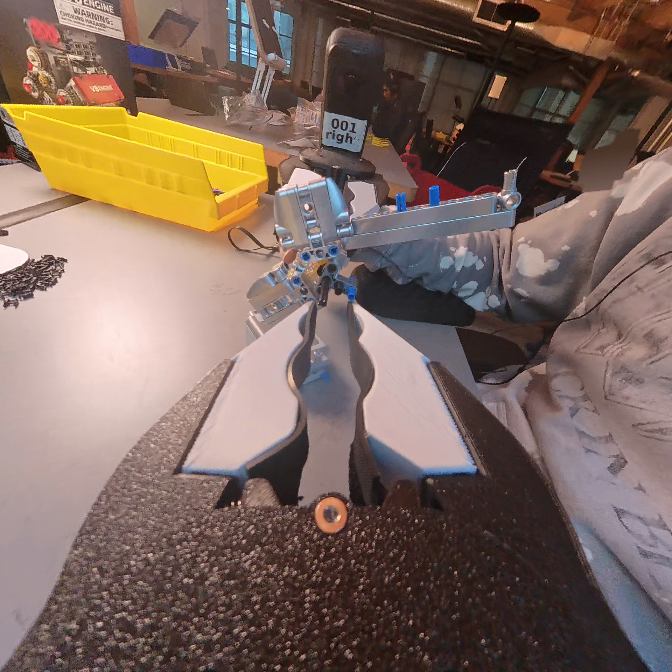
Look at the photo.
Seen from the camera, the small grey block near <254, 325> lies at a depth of 25.0 cm.
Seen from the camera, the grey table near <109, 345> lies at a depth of 24.7 cm.
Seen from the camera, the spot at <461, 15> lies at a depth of 456.4 cm.
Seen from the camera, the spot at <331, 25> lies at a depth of 482.3 cm.
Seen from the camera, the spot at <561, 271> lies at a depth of 33.4 cm.
